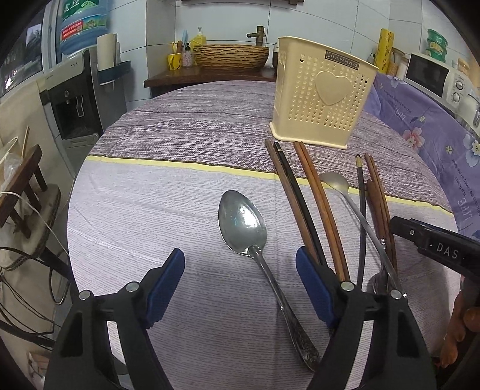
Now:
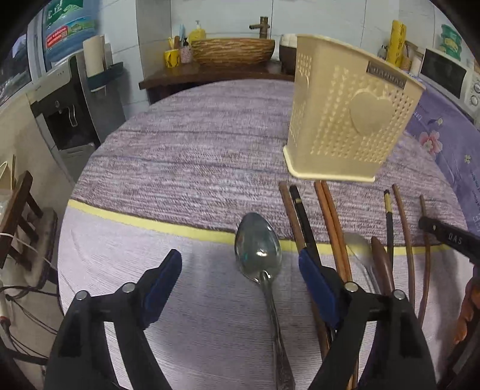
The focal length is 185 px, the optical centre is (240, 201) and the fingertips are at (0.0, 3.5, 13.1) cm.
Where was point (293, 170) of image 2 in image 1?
[277, 135]
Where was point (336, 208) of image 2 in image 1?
[312, 159]
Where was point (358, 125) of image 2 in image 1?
[324, 97]
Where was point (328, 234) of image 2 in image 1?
[305, 173]
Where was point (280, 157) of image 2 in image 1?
[267, 128]
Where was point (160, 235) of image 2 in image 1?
[171, 169]
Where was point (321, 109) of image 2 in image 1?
[293, 85]
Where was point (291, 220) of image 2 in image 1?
[274, 162]
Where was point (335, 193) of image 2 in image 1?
[311, 151]
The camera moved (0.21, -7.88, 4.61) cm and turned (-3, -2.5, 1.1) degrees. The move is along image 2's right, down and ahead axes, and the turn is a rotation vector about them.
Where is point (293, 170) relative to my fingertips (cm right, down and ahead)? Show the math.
Same point in image 1: (277, 135)
Lens distortion: too large to triangulate
Depth ≈ 20.9 cm
Right of the camera ≈ 6.3 cm
Down from the camera ≈ -3.6 cm
From the fingertips = (right, down, depth) - fingertips = (6.3, -3.6, 20.9) - (0.0, 3.5, 13.1) = (6.3, -7.1, 7.8) cm
Between the fingers? no
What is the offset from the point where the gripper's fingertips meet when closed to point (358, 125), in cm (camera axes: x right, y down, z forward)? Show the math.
Same point in image 1: (324, 97)
Lens distortion: too large to triangulate
Depth ≈ 14.4 cm
Right of the camera ≈ 11.8 cm
Down from the camera ≈ -7.5 cm
From the fingertips = (right, down, depth) - fingertips = (11.8, -7.5, 14.4) - (0.0, 3.5, 13.1) = (11.8, -11.0, 1.3) cm
Between the fingers? no
